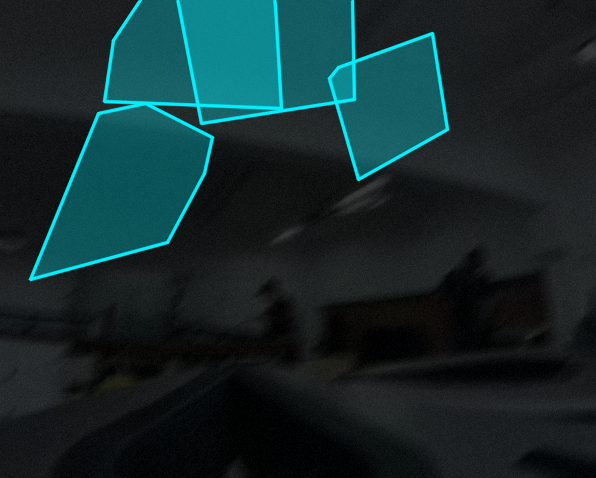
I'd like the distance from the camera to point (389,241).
I'd estimate 563 cm.
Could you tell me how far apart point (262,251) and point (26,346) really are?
It comes to 519 cm.
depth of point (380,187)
456 cm or so.
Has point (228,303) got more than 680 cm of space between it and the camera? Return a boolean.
False
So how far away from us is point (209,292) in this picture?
531 cm.
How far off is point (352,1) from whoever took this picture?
Somewhere near 230 cm.
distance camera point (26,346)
64 cm, roughly.
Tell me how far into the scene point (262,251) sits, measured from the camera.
I'd say 583 cm.
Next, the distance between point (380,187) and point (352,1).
I get 265 cm.
